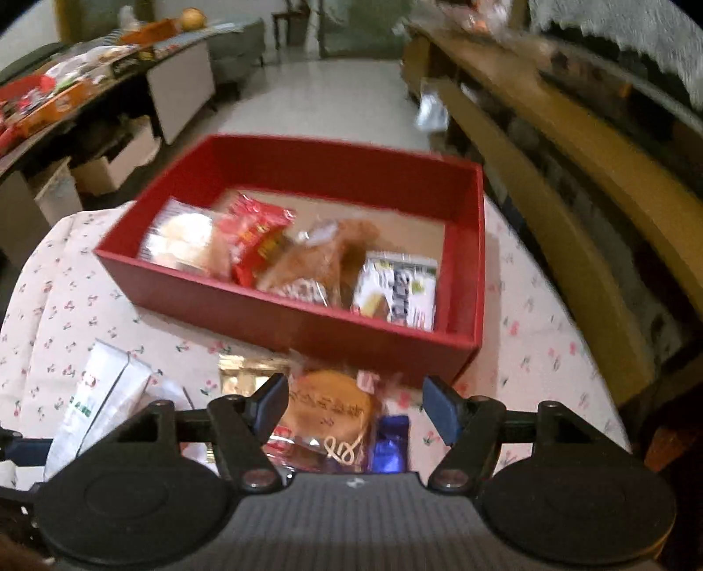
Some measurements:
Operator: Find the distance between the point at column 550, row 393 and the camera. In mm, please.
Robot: Roughly 215 mm from the viewpoint.
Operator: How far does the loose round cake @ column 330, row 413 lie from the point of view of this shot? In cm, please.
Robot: Maybe 18.0 cm.
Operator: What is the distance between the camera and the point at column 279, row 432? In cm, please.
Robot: About 17.0 cm.
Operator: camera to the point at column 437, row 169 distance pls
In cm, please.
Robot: 27.0 cm or so.
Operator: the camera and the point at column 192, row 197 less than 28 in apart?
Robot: yes
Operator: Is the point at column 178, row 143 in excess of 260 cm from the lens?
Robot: no
